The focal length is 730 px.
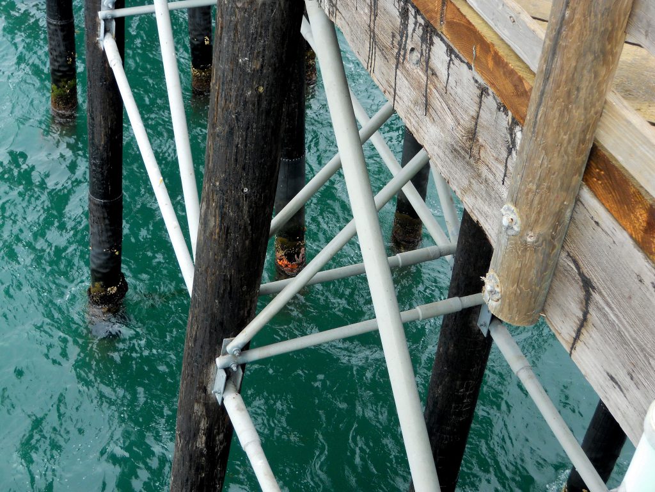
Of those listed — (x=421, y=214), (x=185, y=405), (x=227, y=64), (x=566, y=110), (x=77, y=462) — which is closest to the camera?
(x=566, y=110)

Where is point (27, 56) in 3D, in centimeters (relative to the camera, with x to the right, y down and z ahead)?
(-445, -281, 1078)

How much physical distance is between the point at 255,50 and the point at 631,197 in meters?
1.84

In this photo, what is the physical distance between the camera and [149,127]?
32.1ft

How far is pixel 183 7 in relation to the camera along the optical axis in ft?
20.9

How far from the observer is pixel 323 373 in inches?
291

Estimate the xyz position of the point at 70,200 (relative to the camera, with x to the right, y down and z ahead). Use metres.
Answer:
(-3.13, -0.55, 8.84)

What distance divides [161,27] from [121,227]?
272 centimetres

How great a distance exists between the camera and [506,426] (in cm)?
704

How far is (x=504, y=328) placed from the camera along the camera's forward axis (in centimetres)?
403

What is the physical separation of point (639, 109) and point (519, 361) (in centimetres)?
248

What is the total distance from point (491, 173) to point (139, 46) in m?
10.4

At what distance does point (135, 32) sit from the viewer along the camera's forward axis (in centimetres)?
1151

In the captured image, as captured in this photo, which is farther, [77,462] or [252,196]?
[77,462]

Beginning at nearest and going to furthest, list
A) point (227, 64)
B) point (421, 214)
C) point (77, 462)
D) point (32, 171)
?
point (227, 64), point (421, 214), point (77, 462), point (32, 171)

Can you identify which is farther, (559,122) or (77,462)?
(77,462)

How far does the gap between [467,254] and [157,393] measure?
4042 millimetres

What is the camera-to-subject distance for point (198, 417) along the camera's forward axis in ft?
12.3

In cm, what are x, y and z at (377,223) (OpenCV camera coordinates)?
(18, -8, 271)

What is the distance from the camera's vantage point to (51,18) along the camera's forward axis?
29.7ft

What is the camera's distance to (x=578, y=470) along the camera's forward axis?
3506mm

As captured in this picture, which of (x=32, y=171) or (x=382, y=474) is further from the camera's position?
(x=32, y=171)

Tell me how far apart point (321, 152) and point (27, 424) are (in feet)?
16.5
